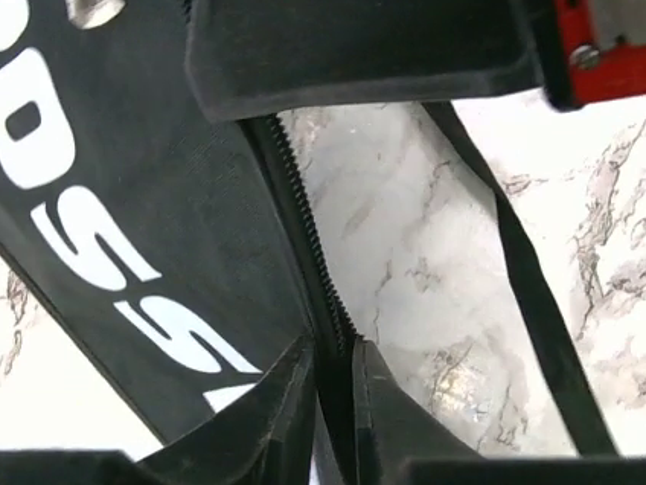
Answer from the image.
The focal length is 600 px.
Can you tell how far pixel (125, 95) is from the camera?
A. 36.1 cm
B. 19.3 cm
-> B.
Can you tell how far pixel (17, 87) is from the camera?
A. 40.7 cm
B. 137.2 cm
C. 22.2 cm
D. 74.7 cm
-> C.
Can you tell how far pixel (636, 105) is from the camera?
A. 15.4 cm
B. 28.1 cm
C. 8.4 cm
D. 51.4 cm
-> B.
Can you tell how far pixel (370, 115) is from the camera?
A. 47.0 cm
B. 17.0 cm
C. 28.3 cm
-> C.
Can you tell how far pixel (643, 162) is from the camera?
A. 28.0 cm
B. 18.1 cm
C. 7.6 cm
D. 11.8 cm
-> A.
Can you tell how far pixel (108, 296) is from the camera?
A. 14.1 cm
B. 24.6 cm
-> B.
